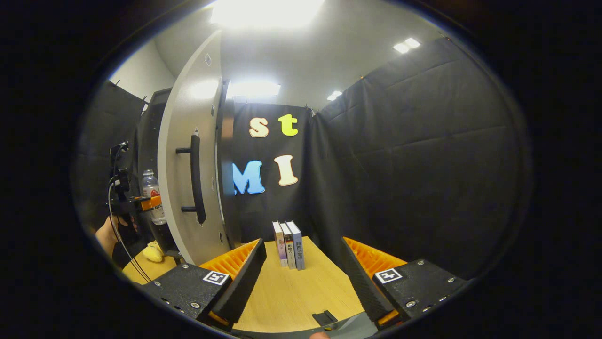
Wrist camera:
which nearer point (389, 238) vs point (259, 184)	Point (389, 238).
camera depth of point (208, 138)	0.372m.
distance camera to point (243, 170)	1.171m.
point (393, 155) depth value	0.639m.
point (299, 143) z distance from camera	1.394m.
